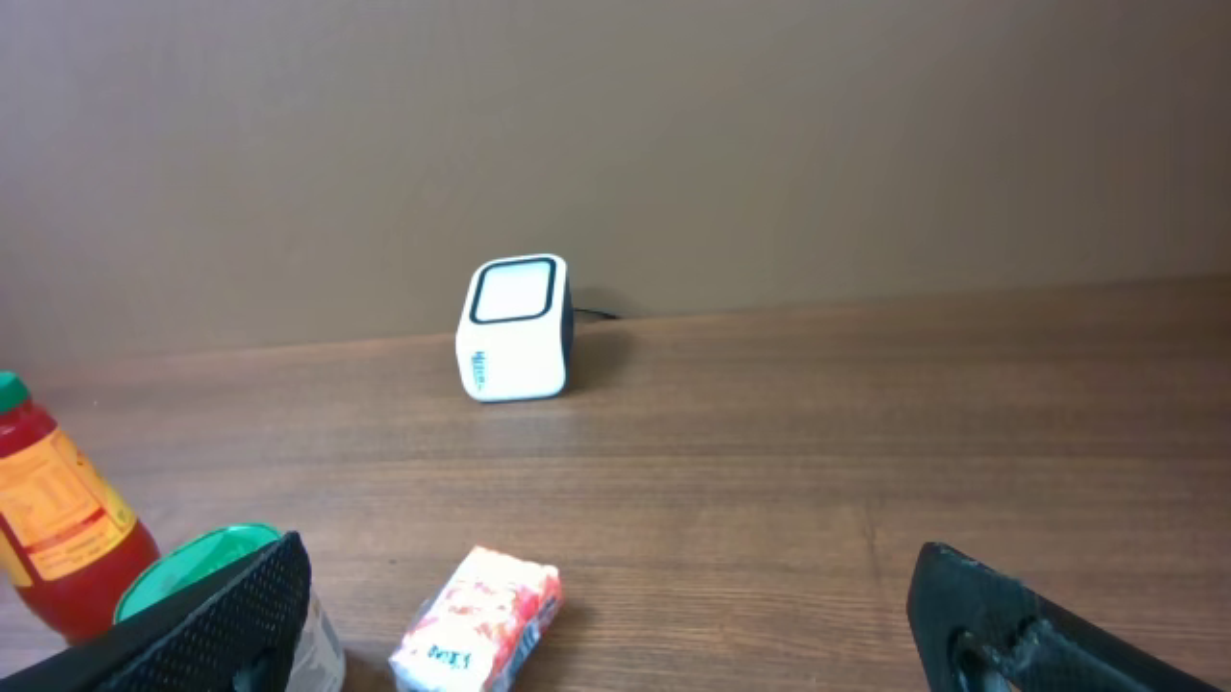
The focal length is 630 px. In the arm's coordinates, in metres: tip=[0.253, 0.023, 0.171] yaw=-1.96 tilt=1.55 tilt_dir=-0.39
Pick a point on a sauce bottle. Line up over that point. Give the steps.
Sauce bottle: pixel (79, 546)
Going straight down, the gripper lands: below the picture
Gap right in the picture ≈ -0.304 m
Gap up in the picture ≈ 0.178 m
Picture right, in the arm's axes = (cos(yaw), sin(yaw)) = (cos(-1.96), sin(-1.96)) = (-0.379, -0.925)
Picture up, in the arm's axes = (-sin(yaw), cos(yaw)) = (0.925, -0.379)
Move = gap right · picture right + gap up · picture up = -0.304 · (-0.379, -0.925) + 0.178 · (0.925, -0.379) = (0.280, 0.214) m
New position = tip + move = (0.253, 0.023) + (0.280, 0.214) = (0.533, 0.237) m
Distance to move = √(0.280² + 0.214²) = 0.352 m
Lined up already (within 0.02 m)? 0.352 ≥ 0.02, so no
